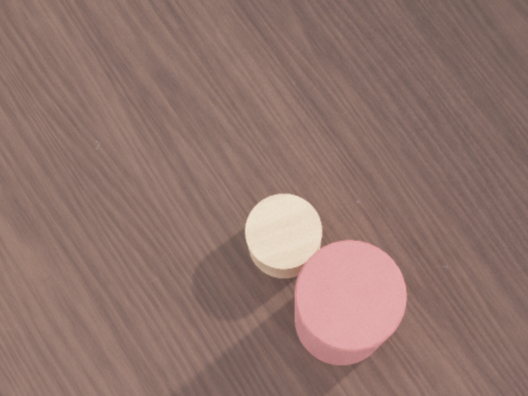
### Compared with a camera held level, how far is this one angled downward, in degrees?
76

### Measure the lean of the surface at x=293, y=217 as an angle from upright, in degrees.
90

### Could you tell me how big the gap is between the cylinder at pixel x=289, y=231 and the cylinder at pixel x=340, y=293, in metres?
0.006

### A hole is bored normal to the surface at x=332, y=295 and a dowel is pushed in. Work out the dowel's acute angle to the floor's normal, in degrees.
0

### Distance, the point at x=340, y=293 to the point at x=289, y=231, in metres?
0.060

